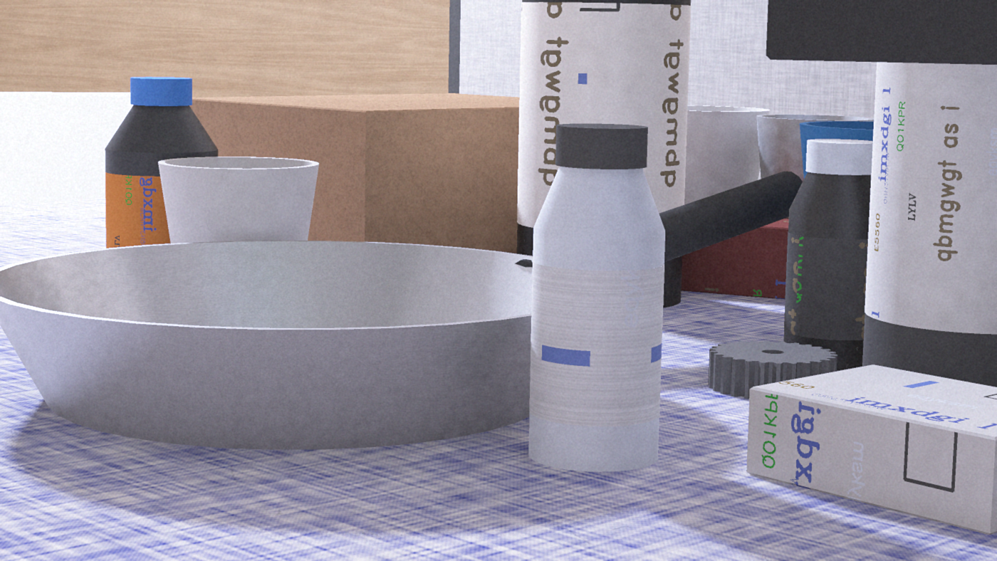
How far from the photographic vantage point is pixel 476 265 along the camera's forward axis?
2.556 feet

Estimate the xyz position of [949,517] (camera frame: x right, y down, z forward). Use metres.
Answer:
(0.132, 0.069, 0.521)

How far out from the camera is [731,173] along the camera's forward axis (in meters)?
1.060

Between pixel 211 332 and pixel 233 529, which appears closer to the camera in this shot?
pixel 233 529

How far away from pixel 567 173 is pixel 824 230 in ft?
0.660

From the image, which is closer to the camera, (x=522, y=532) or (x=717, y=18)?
(x=522, y=532)

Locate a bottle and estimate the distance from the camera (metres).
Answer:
[830,250], 0.742 metres

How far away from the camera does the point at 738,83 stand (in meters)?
1.470

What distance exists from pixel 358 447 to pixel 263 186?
0.230m

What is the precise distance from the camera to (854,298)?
2.442 feet

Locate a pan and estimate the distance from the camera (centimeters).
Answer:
(304, 365), 57.9 centimeters

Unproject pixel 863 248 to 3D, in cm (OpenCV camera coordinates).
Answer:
(15.2, -1.3, 74.2)

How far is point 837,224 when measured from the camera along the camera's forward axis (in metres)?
0.740

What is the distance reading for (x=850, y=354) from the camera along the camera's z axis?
29.44 inches

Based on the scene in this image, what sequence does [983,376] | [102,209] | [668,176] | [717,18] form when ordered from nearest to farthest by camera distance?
[983,376], [668,176], [102,209], [717,18]

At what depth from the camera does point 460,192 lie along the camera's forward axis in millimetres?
1006

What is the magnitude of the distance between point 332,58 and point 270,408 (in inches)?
134.47

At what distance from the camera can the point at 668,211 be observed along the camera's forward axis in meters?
0.815

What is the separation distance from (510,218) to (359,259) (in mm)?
249
